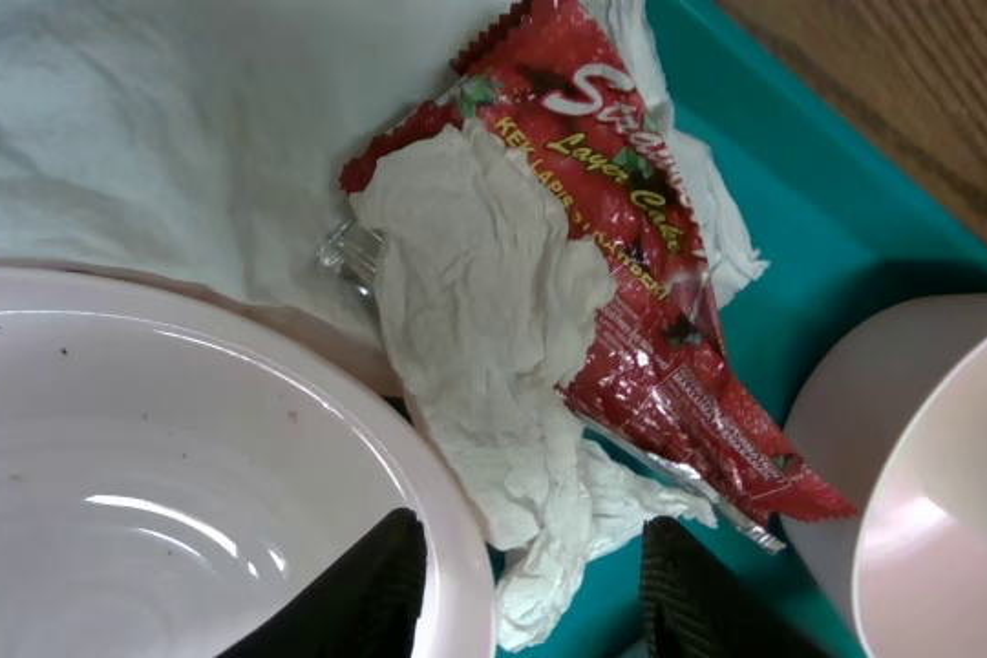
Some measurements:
Imagine someone sliding the cup near x=955, y=565 over to the red wrapper near x=543, y=88. Right or left, in the image?
Left
camera-relative depth of the cup near x=955, y=565 versus the red wrapper near x=543, y=88: farther or closer?
Farther
To drag the red wrapper near x=543, y=88 across to the cup near x=955, y=565, does it go up or down in the image?
Down
